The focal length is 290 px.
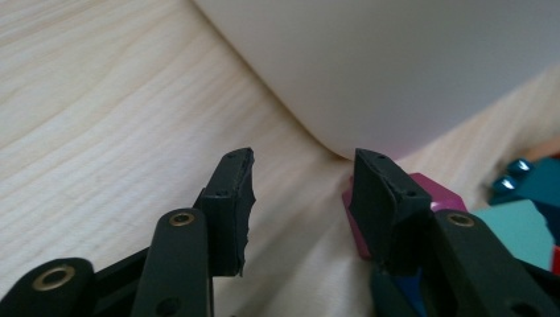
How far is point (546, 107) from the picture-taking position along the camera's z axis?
17.8cm

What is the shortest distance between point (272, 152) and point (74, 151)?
85 millimetres

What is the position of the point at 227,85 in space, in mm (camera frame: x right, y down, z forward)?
(-27, -38, 146)

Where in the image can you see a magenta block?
[433,198]

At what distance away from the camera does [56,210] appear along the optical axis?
11.1 centimetres

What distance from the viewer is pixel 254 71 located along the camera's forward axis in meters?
0.152

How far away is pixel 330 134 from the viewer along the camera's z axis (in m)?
0.137

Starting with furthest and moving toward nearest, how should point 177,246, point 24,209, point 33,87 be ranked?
1. point 33,87
2. point 24,209
3. point 177,246

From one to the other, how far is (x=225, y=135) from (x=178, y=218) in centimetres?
6.8

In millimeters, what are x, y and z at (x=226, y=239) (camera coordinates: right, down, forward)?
(-14, 21, 76)

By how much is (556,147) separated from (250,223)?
0.488 ft

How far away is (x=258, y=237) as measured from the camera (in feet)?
0.392

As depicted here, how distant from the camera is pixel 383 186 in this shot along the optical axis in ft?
0.259

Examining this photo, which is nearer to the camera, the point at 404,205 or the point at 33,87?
the point at 404,205

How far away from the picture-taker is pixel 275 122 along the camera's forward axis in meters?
0.142

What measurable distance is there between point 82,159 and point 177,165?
0.039m

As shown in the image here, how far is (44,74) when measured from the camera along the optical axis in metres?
0.133

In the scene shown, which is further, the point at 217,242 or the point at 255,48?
the point at 255,48
